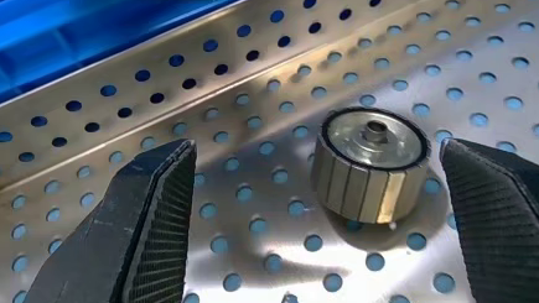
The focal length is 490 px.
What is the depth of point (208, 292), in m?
0.164
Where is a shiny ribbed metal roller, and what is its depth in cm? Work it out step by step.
Position in the image: (371, 152)
Endpoints: (361, 222), (378, 110)
Size in the image = sqrt((378 - 361)^2 + (222 - 110)^2) = 113 px
True size: about 3.8 cm
Distance from the camera = focal length * true size / size in the image = 490 * 3.8 / 113 = 16.5 cm
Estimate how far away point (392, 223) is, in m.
0.165
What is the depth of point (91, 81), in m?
0.192
